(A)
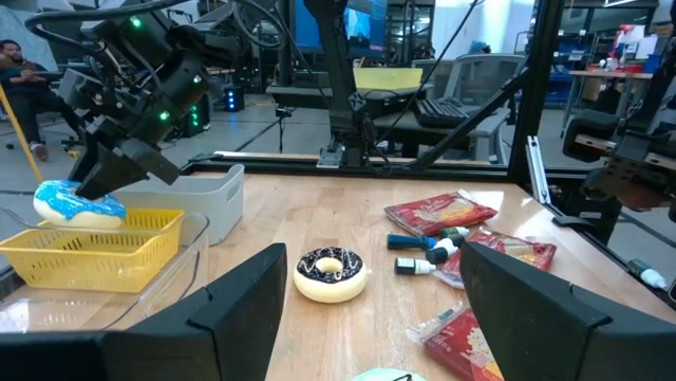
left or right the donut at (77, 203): left
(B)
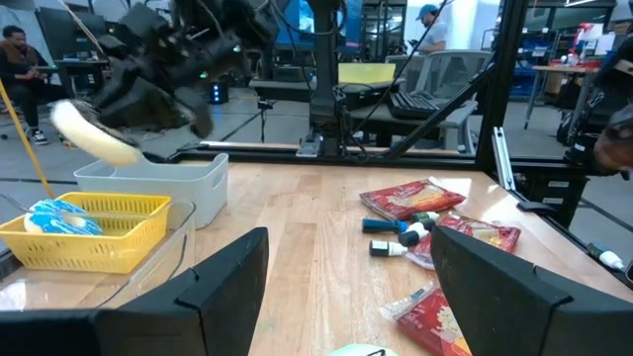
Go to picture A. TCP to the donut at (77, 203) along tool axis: 9.5 in
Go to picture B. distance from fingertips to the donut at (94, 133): 12.8 in
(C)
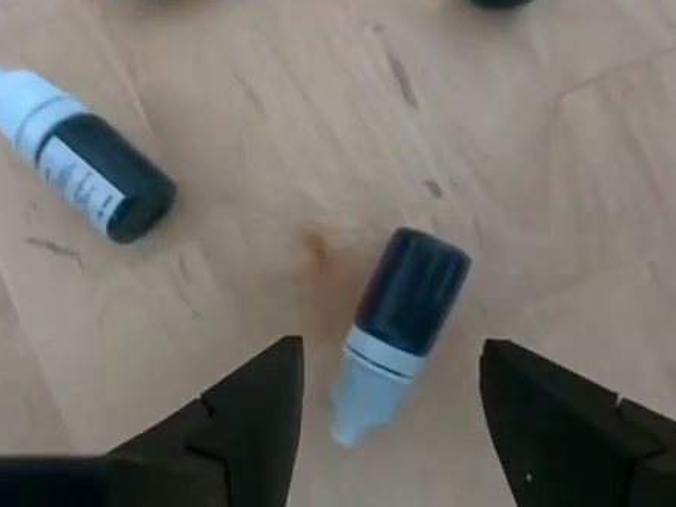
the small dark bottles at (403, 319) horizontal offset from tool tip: 0.1 in right
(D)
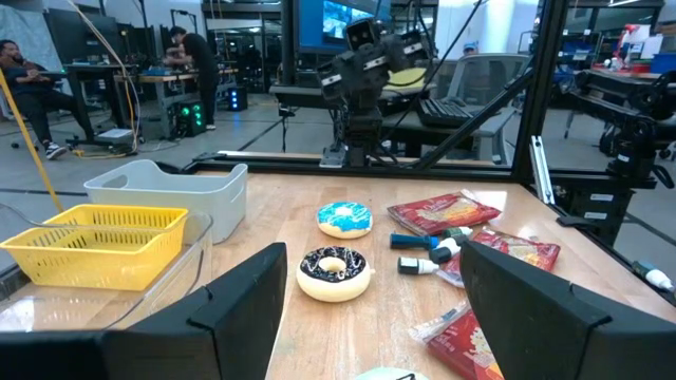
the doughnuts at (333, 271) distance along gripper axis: 9.6 in
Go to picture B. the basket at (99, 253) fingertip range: 14.5 in
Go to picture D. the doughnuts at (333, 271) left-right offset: 0.8 in left
